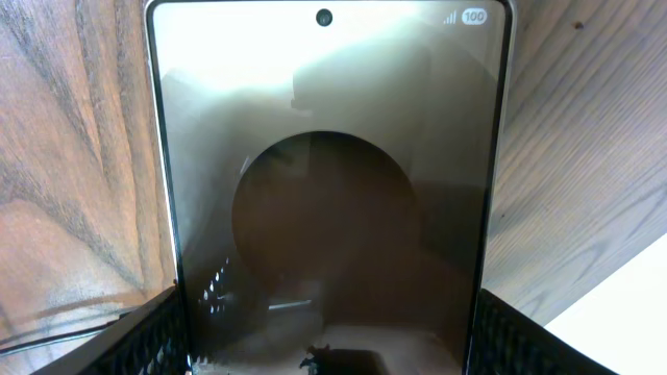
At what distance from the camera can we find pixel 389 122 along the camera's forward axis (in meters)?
0.076

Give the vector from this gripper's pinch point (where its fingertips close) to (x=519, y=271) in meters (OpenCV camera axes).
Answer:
(0.193, 0.053, 0.257)

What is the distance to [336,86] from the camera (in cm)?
7.3

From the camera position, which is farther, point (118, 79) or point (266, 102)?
point (118, 79)

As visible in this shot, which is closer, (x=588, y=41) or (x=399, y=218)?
(x=399, y=218)

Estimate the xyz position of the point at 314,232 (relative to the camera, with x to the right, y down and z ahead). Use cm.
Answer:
(-0.5, 1.1, 8.3)

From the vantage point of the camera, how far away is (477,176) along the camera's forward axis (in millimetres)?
79

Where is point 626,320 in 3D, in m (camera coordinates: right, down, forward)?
(0.363, 0.165, 0.418)

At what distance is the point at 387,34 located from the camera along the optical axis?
2.77 inches

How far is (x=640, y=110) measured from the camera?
21.5cm

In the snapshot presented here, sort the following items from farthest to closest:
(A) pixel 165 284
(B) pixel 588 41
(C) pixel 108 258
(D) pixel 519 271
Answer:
(D) pixel 519 271, (A) pixel 165 284, (C) pixel 108 258, (B) pixel 588 41

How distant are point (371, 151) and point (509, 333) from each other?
49mm

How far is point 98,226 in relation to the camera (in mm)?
174

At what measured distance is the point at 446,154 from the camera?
0.255 ft

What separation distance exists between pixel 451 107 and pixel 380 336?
61 millimetres

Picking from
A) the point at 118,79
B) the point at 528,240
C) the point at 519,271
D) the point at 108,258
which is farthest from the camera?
the point at 519,271

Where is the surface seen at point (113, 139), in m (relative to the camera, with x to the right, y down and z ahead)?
(-0.095, -0.021, 0.143)

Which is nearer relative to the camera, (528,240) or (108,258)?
(108,258)

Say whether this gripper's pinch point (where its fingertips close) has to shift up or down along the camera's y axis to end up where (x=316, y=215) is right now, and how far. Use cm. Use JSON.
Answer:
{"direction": "up", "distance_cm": 2.7}

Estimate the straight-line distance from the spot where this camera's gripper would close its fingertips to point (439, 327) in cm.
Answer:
2.9

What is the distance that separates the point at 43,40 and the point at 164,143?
3.14 inches

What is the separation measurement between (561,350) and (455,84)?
2.19 inches

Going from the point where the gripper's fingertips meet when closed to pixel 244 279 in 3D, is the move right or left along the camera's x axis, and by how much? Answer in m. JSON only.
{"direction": "left", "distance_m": 0.022}

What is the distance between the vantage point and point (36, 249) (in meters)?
0.175

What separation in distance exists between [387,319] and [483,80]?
6.2 cm

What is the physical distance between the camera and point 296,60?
0.235ft
